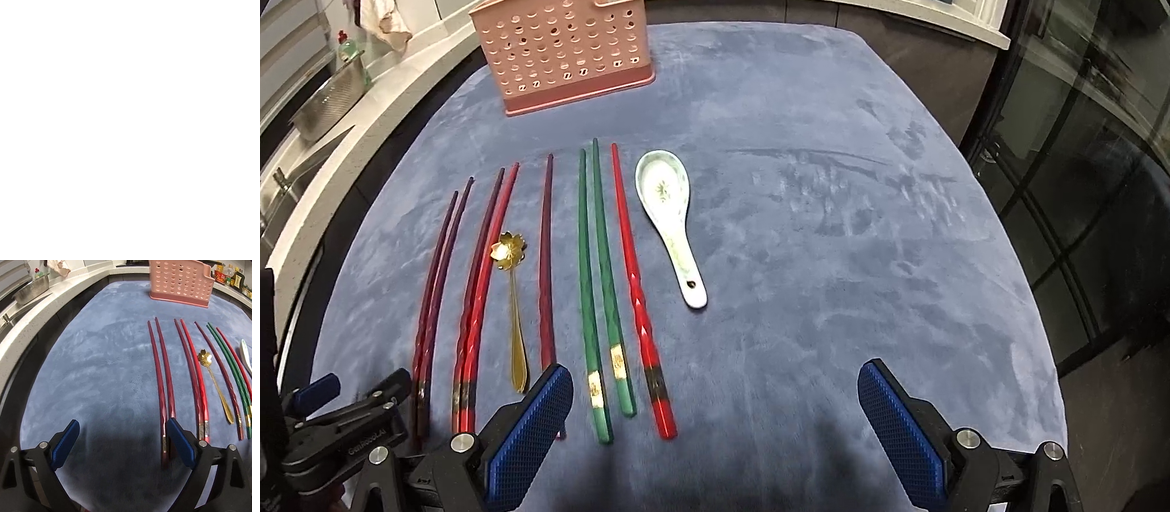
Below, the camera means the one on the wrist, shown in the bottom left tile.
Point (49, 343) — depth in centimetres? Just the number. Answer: 27.2
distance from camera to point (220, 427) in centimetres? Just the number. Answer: 11.3
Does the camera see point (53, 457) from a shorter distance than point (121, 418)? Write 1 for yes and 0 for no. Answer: 1
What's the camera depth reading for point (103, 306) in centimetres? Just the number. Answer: 26.2
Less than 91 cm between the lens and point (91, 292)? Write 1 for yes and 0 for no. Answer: 1
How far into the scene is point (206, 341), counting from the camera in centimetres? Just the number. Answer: 17.8
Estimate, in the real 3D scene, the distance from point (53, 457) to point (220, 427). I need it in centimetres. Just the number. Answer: 18.2
